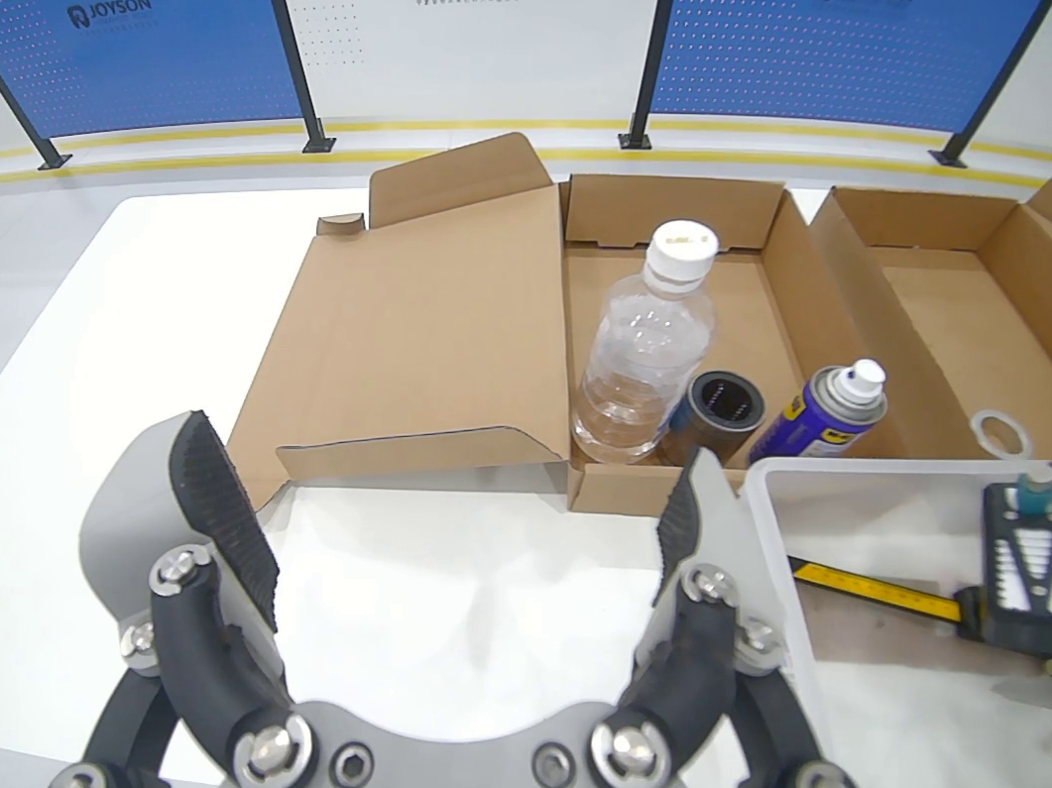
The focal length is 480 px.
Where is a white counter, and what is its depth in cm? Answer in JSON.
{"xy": [17, 461], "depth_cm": 39.3}
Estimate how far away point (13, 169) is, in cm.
230.3
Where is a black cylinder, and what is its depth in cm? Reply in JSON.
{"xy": [723, 404], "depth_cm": 32.3}
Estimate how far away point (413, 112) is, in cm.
212.3
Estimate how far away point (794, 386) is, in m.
0.40
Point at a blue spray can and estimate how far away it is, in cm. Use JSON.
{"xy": [824, 410], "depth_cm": 27.8}
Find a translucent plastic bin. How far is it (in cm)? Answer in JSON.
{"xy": [774, 539], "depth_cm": 23.5}
